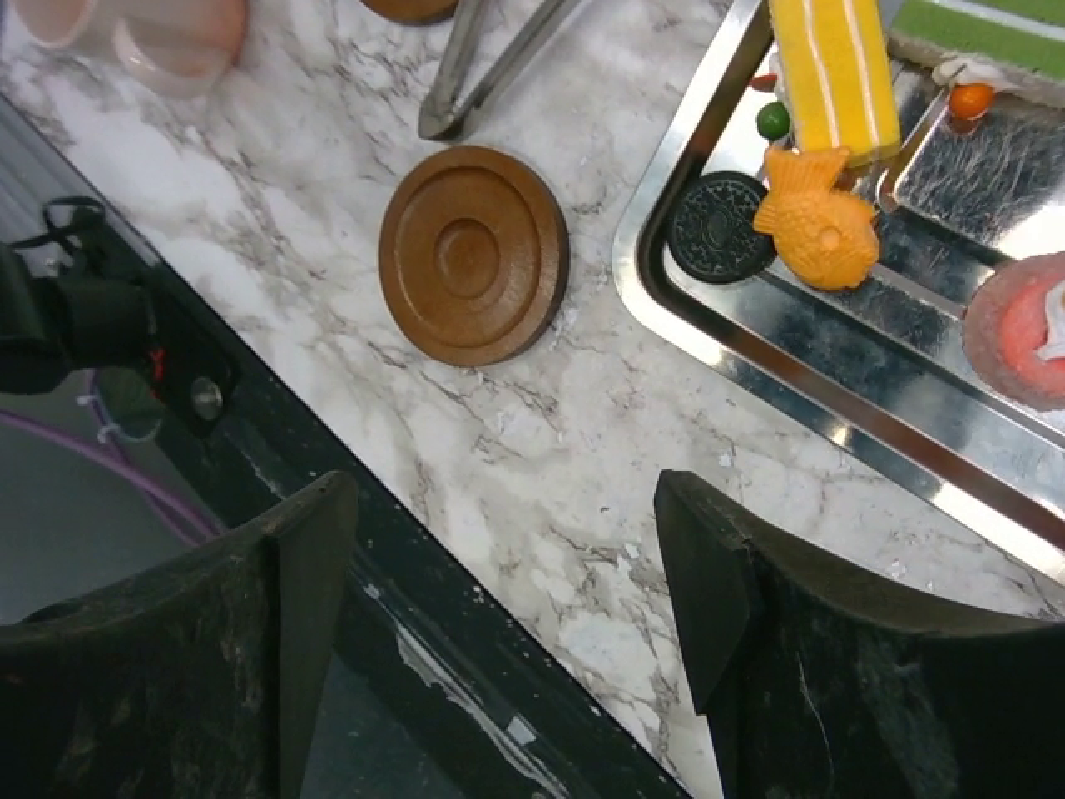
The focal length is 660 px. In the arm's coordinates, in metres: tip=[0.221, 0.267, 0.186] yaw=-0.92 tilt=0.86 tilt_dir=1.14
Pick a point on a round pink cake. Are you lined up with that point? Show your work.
Round pink cake: at (1007, 332)
Where the gripper would land if lowered vertically: (694, 392)
Offset right in the picture ≈ 0.113 m
Offset up in the picture ≈ 0.031 m
Picture right, in the arm's axes = (cos(yaw), sin(yaw)) = (cos(-0.92), sin(-0.92)) = (0.606, -0.796)
Picture up, in the arm's axes = (-sin(yaw), cos(yaw)) = (0.796, 0.606)
Move = offset right · picture right + offset up · picture up = 0.113 · (0.606, -0.796) + 0.031 · (0.796, 0.606) = (0.093, -0.071) m
Goal = tip + move = (0.221, 0.267) + (0.093, -0.071) = (0.314, 0.196) m
Distance to move = √(0.093² + (-0.071)²) = 0.117 m
Lined up (within 0.02 m)? 0.117 ≥ 0.02, so no
